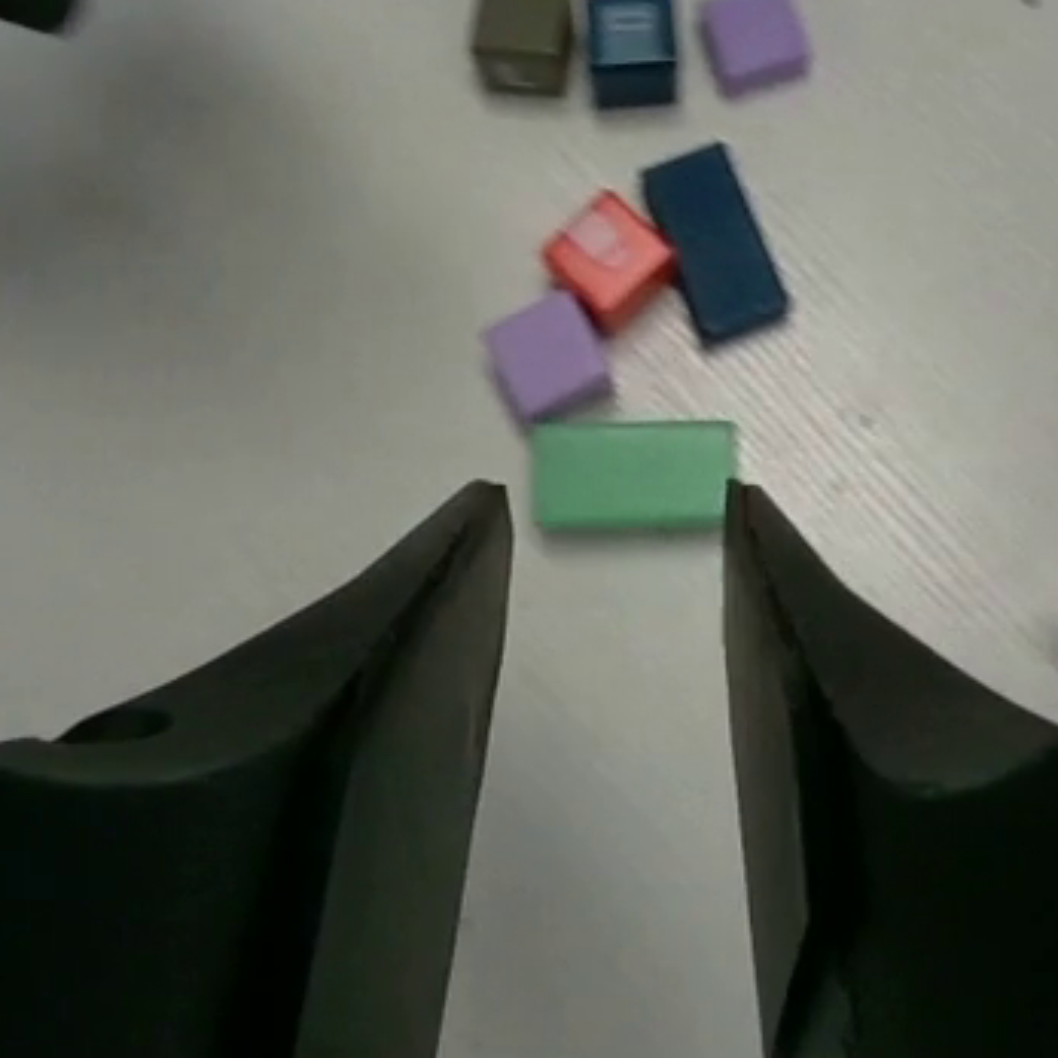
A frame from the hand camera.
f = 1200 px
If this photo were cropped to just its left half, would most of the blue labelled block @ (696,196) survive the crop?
no
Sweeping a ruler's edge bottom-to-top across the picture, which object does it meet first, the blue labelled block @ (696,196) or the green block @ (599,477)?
the green block
